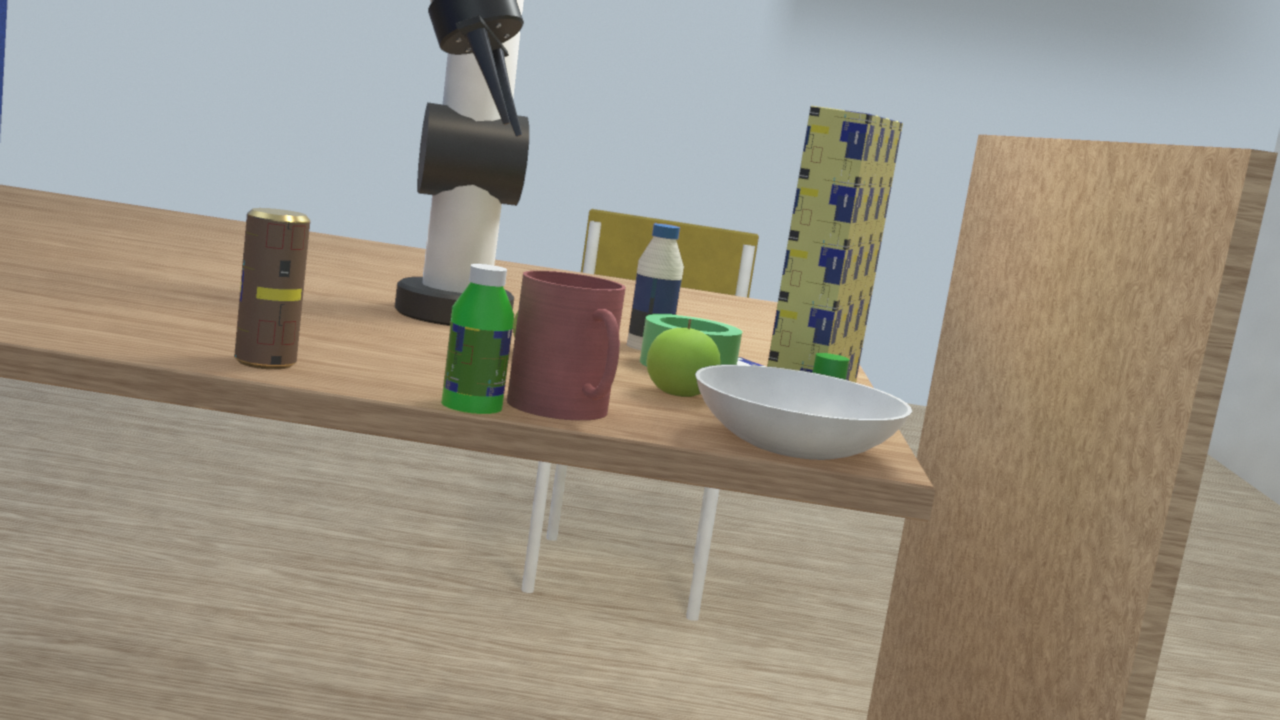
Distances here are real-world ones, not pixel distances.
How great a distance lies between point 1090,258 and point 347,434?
302.4 cm

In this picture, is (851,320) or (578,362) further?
(851,320)

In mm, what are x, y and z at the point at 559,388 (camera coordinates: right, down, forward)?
(-68, 24, 1099)

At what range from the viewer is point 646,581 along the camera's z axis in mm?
3149

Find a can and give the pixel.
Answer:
[271,288]

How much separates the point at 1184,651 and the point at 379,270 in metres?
2.374

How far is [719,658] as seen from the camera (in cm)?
276.1

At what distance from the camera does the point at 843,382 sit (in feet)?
3.939

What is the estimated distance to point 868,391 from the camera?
1.183 metres

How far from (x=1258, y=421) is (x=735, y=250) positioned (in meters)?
3.080

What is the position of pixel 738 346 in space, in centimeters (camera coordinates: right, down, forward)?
(10.5, -1.4, 138.9)

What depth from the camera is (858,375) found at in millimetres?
1521

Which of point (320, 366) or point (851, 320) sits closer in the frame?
point (320, 366)

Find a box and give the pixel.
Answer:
(834, 238)

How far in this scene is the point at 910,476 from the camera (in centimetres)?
108.7

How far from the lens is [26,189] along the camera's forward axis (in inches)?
81.84

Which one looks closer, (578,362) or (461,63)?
(578,362)

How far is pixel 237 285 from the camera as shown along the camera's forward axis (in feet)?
4.947

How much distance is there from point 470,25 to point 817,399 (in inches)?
17.89
